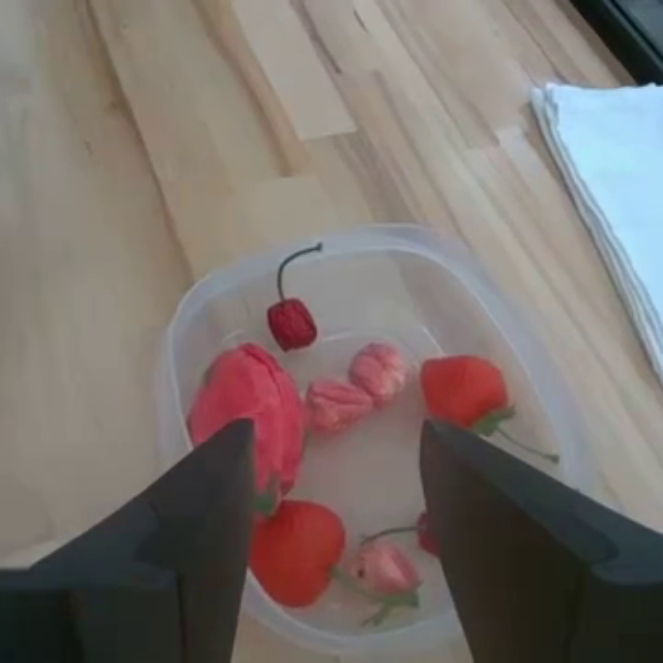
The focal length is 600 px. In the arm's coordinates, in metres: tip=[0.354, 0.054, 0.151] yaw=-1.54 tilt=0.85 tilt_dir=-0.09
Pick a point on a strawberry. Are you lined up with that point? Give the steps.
Strawberry: pixel (297, 549)
Going straight down, the gripper lands at: (271, 545)
Offset right in the picture: about 0.009 m
Offset up in the picture: about -0.001 m
Picture right, in the arm's axes = (cos(yaw), sin(yaw)) = (cos(-1.54), sin(-1.54)) = (0.031, -1.000)
Picture up, in the arm's axes = (-sin(yaw), cos(yaw)) = (1.000, 0.031)
Move = offset right * picture right + offset up * picture up = 0.009 * (0.031, -1.000) + (-0.001) * (1.000, 0.031) = (-0.001, -0.009) m
Goal = tip + move = (0.354, 0.054) + (-0.001, -0.009) = (0.353, 0.045) m
Length of the move = sqrt((-0.001)^2 + (-0.009)^2) = 0.009 m
Lined up (within 0.02 m)? 0.009 < 0.02, so yes
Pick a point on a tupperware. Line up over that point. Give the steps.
Tupperware: pixel (395, 286)
Going straight down, the gripper lands at: (271, 545)
Offset right in the picture: about 0.069 m
Offset up in the picture: about 0.144 m
Picture right, in the arm's axes = (cos(yaw), sin(yaw)) = (cos(-1.54), sin(-1.54)) = (0.031, -1.000)
Picture up, in the arm's axes = (-sin(yaw), cos(yaw)) = (1.000, 0.031)
Move = offset right * picture right + offset up * picture up = 0.069 * (0.031, -1.000) + 0.144 * (1.000, 0.031) = (0.146, -0.065) m
Goal = tip + move = (0.354, 0.054) + (0.146, -0.065) = (0.500, -0.011) m
Length of the move = sqrt(0.146^2 + (-0.065)^2) = 0.160 m
Lined up already (within 0.02 m)? 0.160 >= 0.02, so no
